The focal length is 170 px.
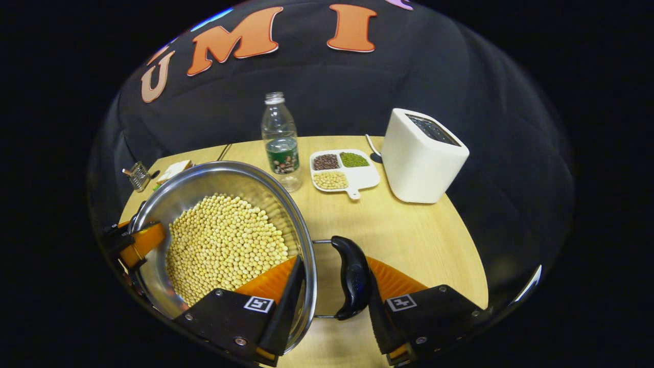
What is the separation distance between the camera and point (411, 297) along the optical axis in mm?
64

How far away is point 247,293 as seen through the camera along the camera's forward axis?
0.253ft

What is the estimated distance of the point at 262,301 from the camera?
0.217 feet

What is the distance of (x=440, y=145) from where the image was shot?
0.208 metres
